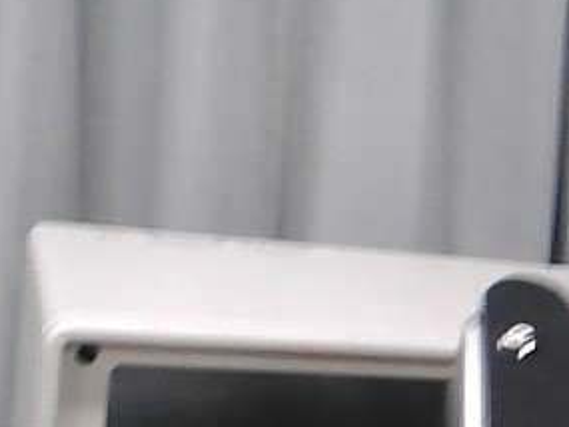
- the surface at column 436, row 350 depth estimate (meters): 0.428
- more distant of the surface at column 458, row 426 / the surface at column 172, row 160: surface at column 172, row 160
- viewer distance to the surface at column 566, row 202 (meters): 0.709
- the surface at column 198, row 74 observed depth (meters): 0.622
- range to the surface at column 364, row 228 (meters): 0.639
